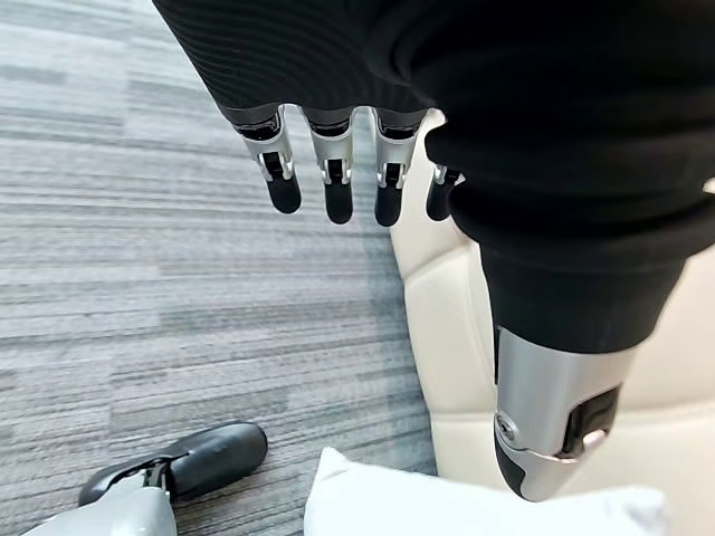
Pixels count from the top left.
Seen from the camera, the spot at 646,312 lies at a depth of 0.053 m.
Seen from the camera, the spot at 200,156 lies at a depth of 0.571 m.
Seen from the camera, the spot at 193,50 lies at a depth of 0.072 m.
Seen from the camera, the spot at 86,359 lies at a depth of 0.436 m.
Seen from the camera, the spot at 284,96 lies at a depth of 0.083 m.
